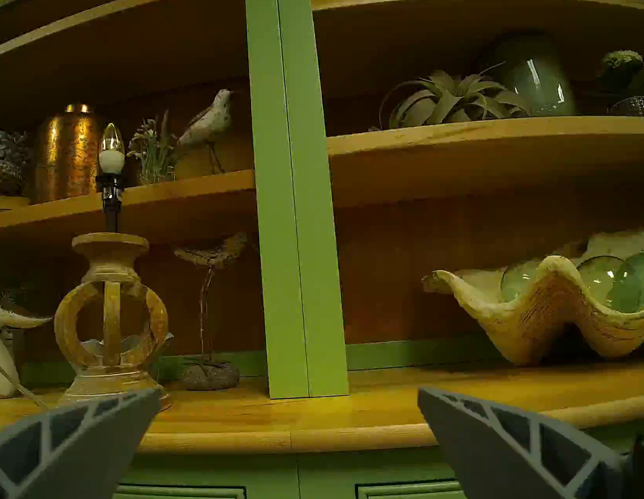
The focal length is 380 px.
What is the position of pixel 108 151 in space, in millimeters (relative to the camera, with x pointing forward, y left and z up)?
(483, 284, 136)

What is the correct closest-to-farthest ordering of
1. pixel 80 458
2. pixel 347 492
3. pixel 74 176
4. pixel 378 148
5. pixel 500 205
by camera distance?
pixel 80 458 < pixel 347 492 < pixel 378 148 < pixel 74 176 < pixel 500 205

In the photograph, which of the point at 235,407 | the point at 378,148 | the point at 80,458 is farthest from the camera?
the point at 378,148

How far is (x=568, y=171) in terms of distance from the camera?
0.680m

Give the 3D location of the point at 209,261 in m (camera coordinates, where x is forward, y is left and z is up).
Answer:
(0.629, 0.189, -0.016)

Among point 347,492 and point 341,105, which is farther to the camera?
point 341,105

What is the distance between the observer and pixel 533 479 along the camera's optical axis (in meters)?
0.064

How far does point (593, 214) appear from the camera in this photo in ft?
2.490

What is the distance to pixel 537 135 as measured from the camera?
0.536 m

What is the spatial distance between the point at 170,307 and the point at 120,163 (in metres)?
0.378

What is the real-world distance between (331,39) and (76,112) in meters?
0.521

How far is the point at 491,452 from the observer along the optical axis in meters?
0.077

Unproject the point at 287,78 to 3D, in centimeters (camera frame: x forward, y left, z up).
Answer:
(54.9, 4.8, 24.8)

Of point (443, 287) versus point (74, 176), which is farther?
point (74, 176)

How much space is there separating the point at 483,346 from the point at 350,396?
389 millimetres

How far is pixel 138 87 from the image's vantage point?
83.1 cm

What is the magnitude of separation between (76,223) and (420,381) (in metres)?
0.601

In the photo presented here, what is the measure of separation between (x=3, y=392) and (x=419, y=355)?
2.479 feet

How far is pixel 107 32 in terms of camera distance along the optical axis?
659mm

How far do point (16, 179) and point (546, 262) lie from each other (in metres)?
0.984

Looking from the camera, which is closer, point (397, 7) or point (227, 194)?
point (227, 194)

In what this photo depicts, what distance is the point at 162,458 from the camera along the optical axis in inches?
12.74

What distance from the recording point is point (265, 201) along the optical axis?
515 millimetres
